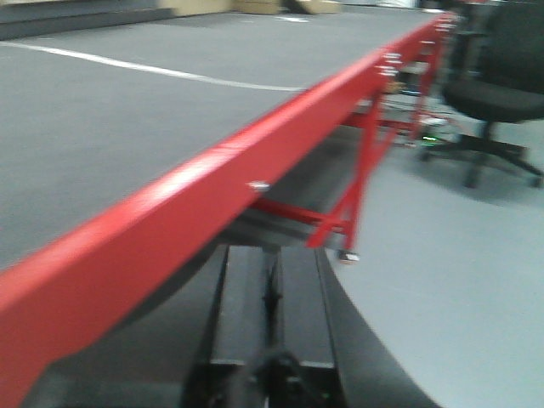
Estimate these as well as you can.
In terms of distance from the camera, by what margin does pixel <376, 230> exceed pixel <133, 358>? about 2.112 meters
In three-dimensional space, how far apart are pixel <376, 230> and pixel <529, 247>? about 0.735 meters
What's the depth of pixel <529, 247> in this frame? about 2.076 meters
